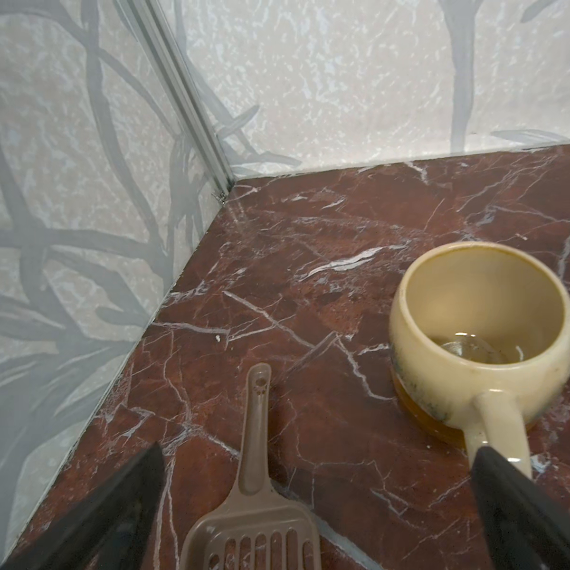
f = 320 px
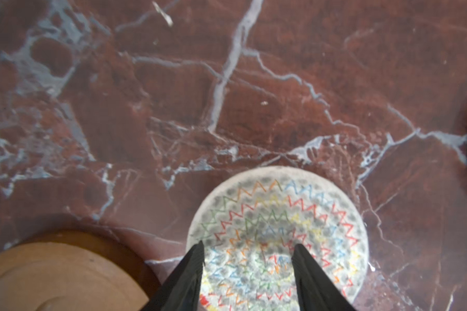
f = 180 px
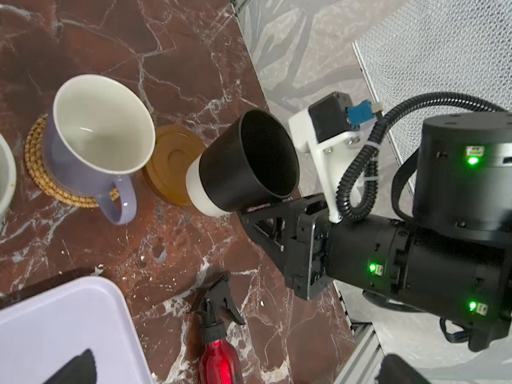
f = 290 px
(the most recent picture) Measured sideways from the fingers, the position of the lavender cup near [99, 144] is 0.151 m to the left.
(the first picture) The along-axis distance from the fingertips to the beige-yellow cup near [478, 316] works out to 0.134 m.
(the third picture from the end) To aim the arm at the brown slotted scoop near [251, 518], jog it 0.040 m to the left and 0.131 m down.
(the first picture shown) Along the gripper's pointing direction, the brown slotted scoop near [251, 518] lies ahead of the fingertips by 0.060 m.
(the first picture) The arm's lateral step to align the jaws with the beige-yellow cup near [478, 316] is 0.120 m to the right.
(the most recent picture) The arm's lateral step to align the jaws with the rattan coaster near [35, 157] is 0.197 m to the left.
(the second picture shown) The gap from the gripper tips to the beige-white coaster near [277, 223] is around 0.023 m.
